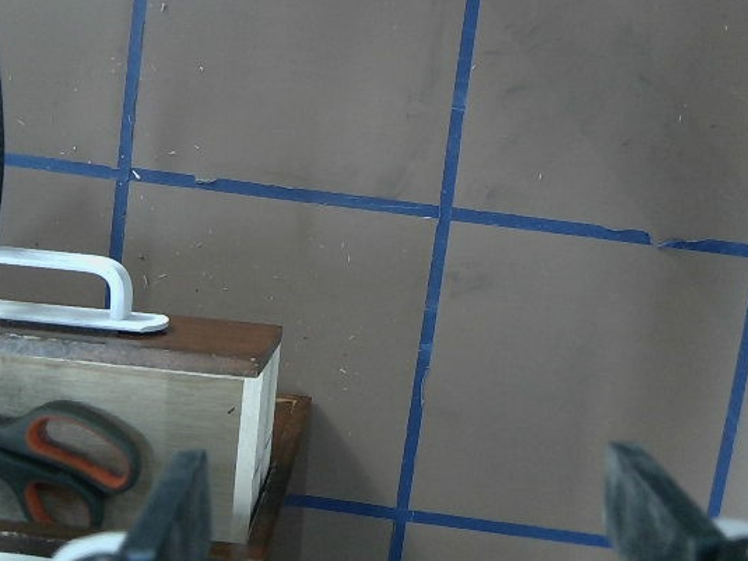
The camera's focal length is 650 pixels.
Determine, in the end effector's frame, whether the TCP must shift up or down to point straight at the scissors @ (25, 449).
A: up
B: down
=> B
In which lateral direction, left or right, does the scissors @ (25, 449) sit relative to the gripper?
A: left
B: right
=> A
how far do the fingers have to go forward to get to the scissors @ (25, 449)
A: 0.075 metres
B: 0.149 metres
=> B
